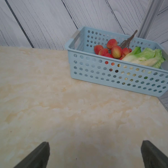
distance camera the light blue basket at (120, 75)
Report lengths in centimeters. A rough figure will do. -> About 23 cm
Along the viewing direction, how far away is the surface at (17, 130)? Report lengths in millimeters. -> About 172 mm
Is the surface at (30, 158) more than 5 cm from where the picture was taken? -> Yes
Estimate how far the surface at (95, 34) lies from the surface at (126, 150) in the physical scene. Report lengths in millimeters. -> About 343 mm
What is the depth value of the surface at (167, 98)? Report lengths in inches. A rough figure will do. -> About 11 in
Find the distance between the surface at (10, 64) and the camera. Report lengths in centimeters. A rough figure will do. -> About 29 cm
